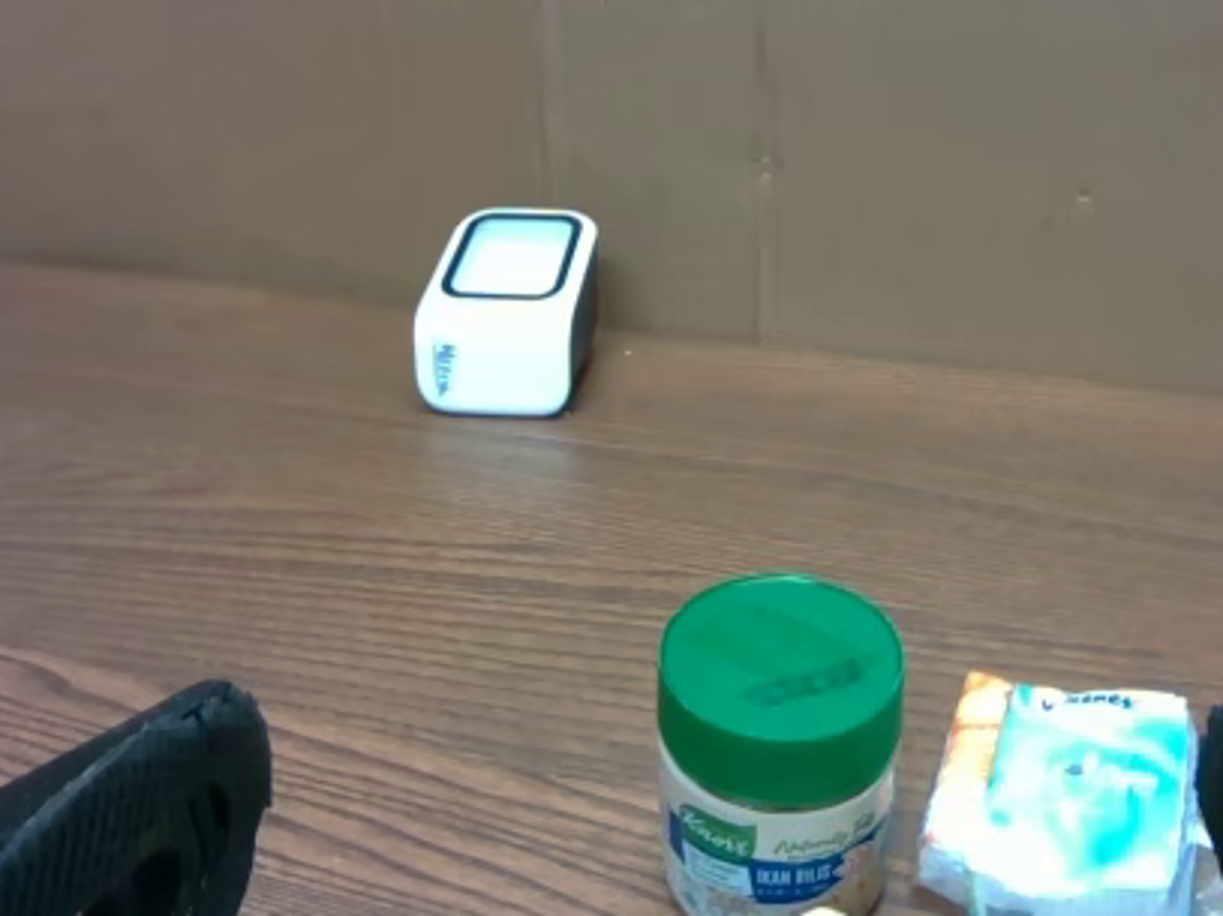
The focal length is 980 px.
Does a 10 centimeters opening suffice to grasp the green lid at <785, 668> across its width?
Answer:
yes
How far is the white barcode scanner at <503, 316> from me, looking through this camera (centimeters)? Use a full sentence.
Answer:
Looking through the camera, the white barcode scanner at <503, 316> is about 53.8 centimeters away.
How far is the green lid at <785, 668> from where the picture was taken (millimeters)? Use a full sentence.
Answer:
In camera coordinates, the green lid at <785, 668> has a depth of 254 millimeters.
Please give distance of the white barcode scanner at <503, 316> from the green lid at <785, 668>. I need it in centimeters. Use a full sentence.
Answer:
As the crow flies, the white barcode scanner at <503, 316> to the green lid at <785, 668> is 33.6 centimeters.
